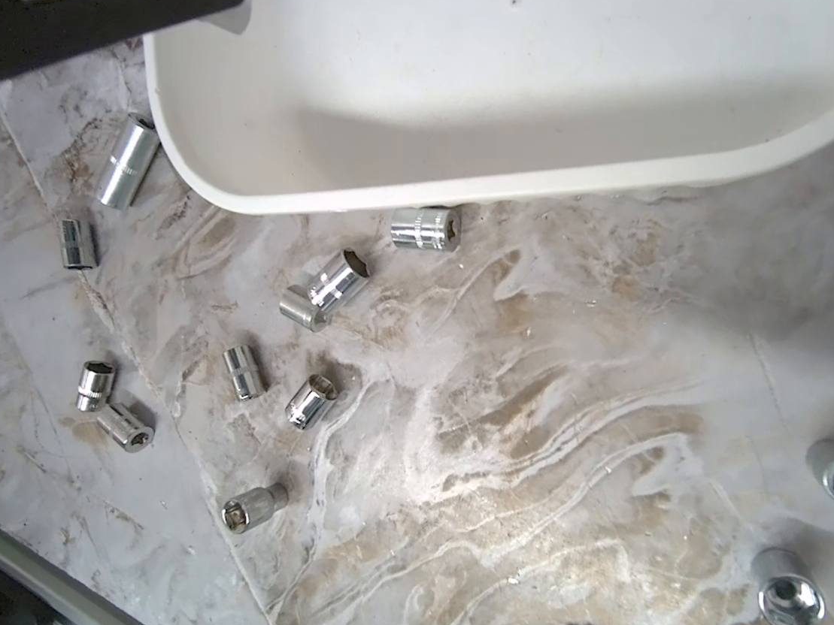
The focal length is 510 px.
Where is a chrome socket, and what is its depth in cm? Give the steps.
Pixel: (316, 395)
Endpoints: (292, 425), (328, 380)
Span in the image = √((328 − 292)² + (425 − 380)²) = 58 px
Actual span ≈ 2.6 cm
Distance from the camera = focal length × actual span / span in the image = 510 × 2.6 / 58 = 22.9 cm
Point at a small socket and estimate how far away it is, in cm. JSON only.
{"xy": [120, 423], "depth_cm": 28.7}
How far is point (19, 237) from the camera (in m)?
0.324
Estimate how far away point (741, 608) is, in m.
0.193
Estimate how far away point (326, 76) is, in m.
0.231
